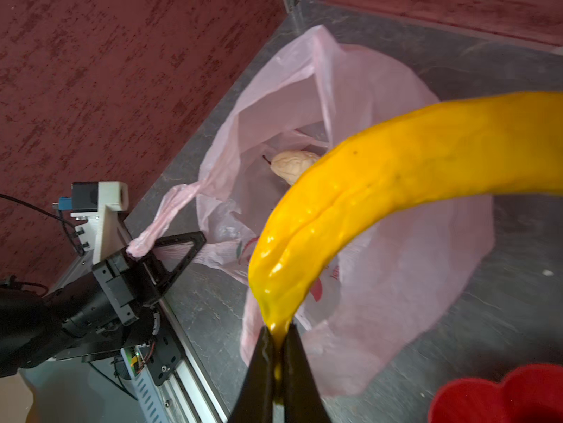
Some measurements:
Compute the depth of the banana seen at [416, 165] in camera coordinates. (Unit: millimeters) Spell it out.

Sixty-seven millimetres.

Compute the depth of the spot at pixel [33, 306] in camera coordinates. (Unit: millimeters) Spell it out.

Two hundred nine millimetres.

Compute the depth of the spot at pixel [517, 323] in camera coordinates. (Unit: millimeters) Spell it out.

Two hundred eighty-nine millimetres.

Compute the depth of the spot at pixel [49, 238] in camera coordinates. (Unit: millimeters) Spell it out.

Five hundred forty-four millimetres.

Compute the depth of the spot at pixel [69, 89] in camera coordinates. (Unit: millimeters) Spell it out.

Four hundred twenty-nine millimetres.

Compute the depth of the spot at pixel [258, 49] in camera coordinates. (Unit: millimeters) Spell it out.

Six hundred sixty-eight millimetres.

